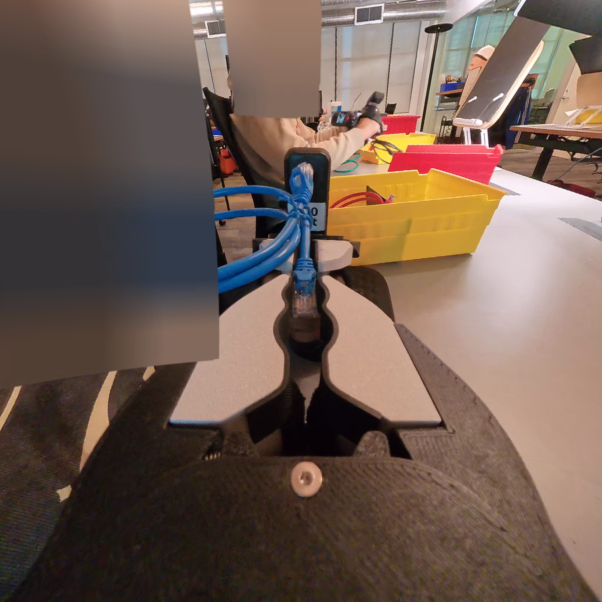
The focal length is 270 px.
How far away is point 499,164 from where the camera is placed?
4.115m

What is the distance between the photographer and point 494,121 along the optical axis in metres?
0.851

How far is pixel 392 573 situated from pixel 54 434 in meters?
0.196

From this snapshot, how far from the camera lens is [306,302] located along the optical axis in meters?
0.144

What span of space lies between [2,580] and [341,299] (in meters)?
0.189

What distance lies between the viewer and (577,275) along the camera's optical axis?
383 millimetres

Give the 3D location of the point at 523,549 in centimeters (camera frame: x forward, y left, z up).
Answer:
(4.2, -3.5, -3.9)

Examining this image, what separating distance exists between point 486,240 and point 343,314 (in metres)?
0.530

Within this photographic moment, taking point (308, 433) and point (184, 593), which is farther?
point (308, 433)

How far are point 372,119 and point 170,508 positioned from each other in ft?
3.660

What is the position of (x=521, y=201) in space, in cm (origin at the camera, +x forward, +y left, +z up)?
(66.0, -56.2, 25.3)

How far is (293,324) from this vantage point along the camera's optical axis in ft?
0.853

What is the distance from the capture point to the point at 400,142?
1217mm

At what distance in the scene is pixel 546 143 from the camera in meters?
2.155

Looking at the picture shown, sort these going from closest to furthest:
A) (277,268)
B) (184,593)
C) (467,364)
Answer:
(184,593)
(277,268)
(467,364)

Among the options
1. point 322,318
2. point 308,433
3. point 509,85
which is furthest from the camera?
point 509,85

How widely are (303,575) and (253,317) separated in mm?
69

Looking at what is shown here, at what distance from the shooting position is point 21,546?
12.8 cm

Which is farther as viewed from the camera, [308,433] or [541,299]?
[541,299]

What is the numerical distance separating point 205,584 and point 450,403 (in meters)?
0.061

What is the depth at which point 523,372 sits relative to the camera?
256mm

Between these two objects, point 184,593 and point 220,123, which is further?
point 220,123

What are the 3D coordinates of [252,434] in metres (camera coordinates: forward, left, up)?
(0.071, 0.013, -0.035)
